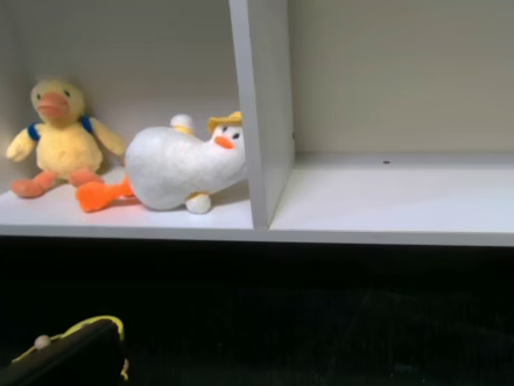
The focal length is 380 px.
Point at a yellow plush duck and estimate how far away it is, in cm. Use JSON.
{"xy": [61, 138], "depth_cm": 41.3}
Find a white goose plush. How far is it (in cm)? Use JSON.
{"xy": [182, 168], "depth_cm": 33.1}
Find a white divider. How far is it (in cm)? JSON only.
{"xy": [273, 168], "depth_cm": 34.1}
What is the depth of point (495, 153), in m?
0.470
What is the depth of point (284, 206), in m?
0.358
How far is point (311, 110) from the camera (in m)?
0.470
